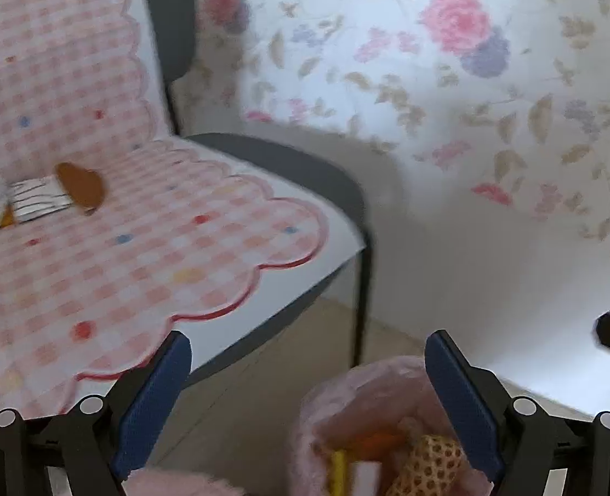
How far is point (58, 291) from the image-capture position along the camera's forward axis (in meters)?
0.203

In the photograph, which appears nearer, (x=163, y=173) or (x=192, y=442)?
(x=163, y=173)

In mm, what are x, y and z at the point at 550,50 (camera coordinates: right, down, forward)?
(361, -290, 334)

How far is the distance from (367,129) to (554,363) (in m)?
0.651

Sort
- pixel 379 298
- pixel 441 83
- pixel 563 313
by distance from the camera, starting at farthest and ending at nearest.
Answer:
pixel 379 298 → pixel 563 313 → pixel 441 83

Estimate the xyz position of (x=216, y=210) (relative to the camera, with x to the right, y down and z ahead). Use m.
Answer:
(-0.083, -0.035, 0.307)

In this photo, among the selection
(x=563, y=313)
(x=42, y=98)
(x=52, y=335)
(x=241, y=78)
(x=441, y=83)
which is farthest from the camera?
(x=241, y=78)

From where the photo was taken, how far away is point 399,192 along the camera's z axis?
1.991ft

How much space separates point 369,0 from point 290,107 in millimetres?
269

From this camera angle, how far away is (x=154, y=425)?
0.254 feet

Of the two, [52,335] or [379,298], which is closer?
[52,335]

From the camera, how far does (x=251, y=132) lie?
28.58 inches

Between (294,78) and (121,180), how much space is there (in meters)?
0.397

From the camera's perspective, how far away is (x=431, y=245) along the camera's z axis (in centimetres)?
62.3

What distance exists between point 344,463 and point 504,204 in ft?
1.553

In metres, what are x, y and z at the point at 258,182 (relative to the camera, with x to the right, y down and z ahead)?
(-0.048, -0.069, 0.349)

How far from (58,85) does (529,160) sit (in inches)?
27.69

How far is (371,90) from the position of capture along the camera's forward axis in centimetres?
53.5

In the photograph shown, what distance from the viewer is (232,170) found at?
371 millimetres

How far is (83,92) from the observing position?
359 mm

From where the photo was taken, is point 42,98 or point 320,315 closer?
point 42,98

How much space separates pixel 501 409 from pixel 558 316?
65.3cm

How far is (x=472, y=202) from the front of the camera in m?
0.534
